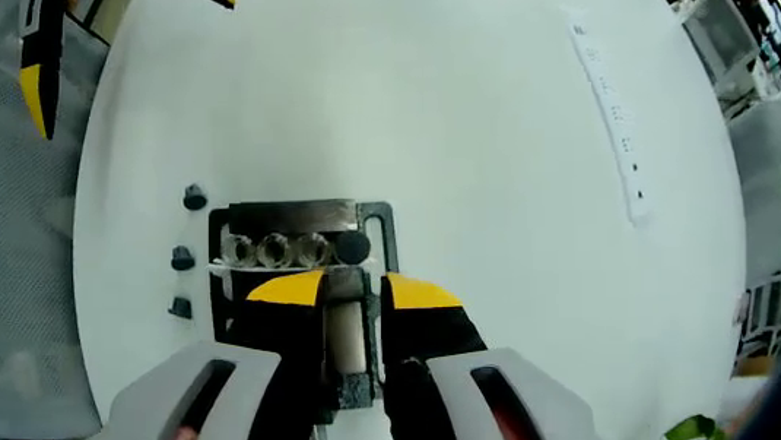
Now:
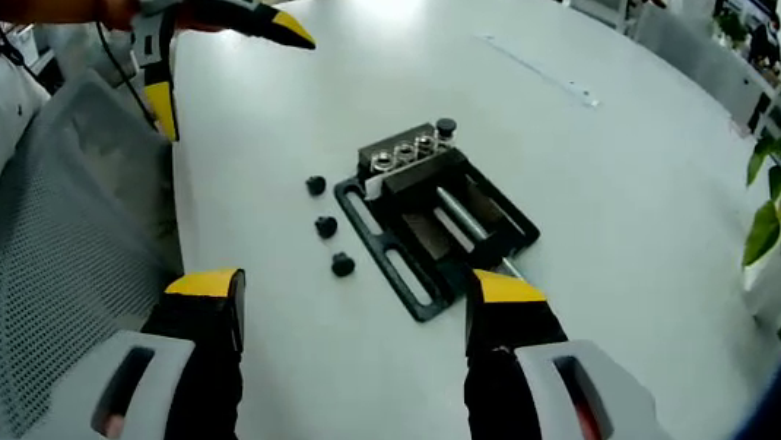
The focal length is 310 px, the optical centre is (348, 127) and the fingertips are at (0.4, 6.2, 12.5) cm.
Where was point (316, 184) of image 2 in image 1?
[193, 201]
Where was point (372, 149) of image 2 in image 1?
[239, 223]
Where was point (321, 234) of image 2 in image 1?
[174, 266]
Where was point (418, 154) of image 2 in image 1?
[293, 260]
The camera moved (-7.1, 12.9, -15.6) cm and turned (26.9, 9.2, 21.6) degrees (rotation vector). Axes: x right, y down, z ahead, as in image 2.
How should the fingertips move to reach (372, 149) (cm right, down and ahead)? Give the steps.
Match in image 1: (239, 223)
Lens distortion: small
With the camera's turn undone = (239, 223) rotated by (-26.9, -9.2, -21.6) degrees = (225, 513)
Parallax in y = 513 - 149 = 364 px
Pixels from centre = 513 - 127 = 386 px
Depth = (focal length * move down - pixels from centre * move ahead) / parallax = (310 * 12.9 - 386 * (-15.6)) / 364 = (3999 - (-6021.6)) / 364 = 10020.6 / 364 = 27.5 cm
Right of the camera = (x - centre x) * depth / focal length = (372 - 348) * 27.5 / 310 = 2.1 cm
Down from the camera = (y - centre y) * depth / focal length = (149 - 127) * 27.5 / 310 = 2.0 cm
From the fingertips = (right, down, depth) - fingertips = (2.1, 2.0, 27.5) - (0.4, 6.2, 12.5) = (1.7, -4.2, 15.0) cm
Is that point where the fingertips would close? no
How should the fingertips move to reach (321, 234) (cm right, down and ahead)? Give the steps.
Match in image 1: (174, 266)
Lens distortion: too large to triangulate
Depth ~ 25.2 cm
Right of the camera ~ -2.3 cm
Down from the camera ~ 9.1 cm
From the fingertips = (right, down, depth) - fingertips = (-2.3, 9.1, 25.2) - (0.4, 6.2, 12.5) = (-2.7, 2.9, 12.7) cm
Is that point where the fingertips would close? no
